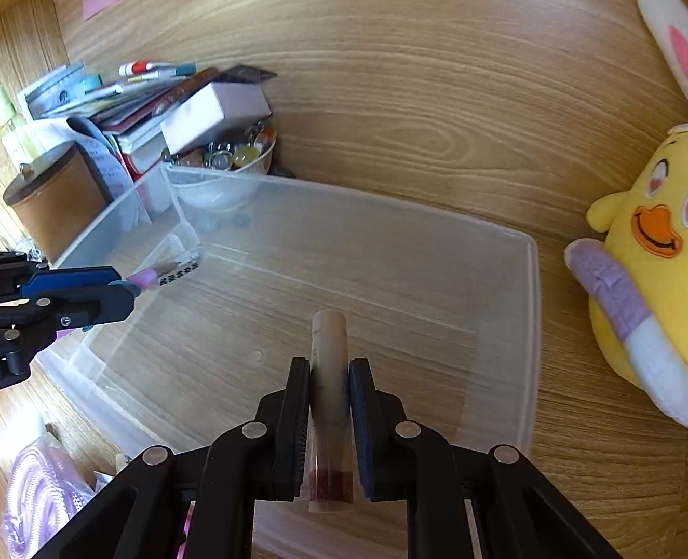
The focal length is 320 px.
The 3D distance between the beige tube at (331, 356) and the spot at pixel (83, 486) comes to 19.0 centimetres.
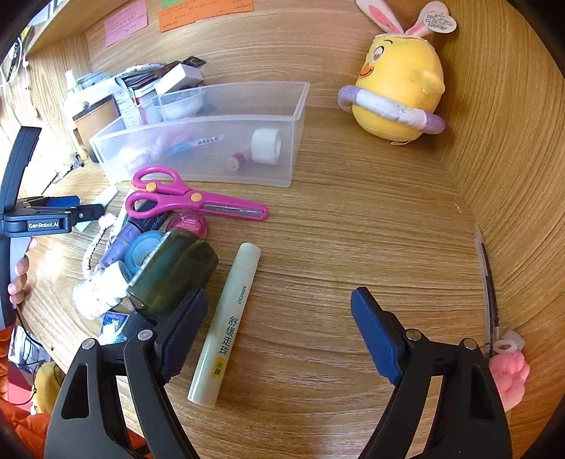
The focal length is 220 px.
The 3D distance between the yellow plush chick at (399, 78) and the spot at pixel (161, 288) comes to 30.9 centimetres.
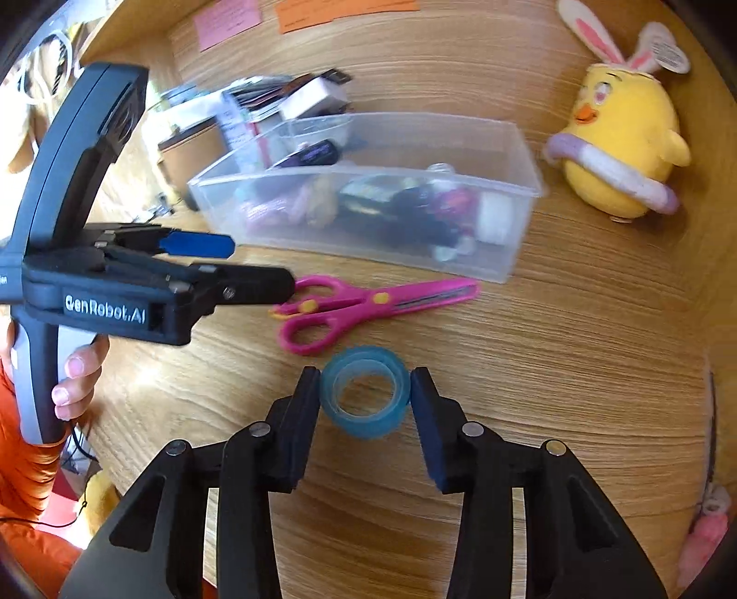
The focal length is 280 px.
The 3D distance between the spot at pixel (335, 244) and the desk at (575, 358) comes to 18.0 centimetres.
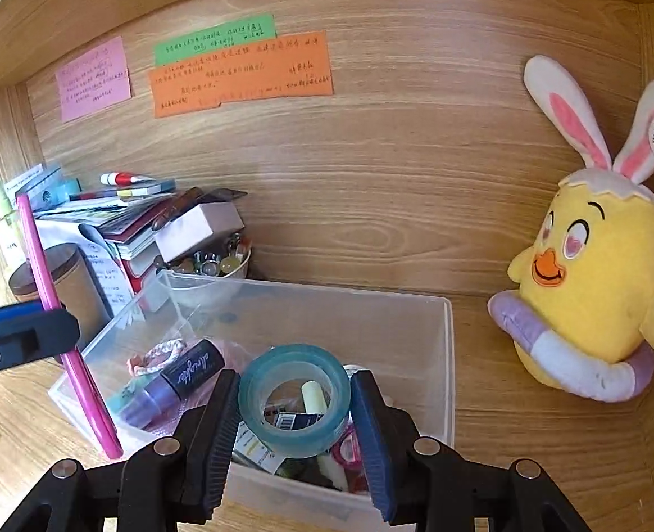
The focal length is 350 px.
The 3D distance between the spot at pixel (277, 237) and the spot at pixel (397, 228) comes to 13.5 centimetres.
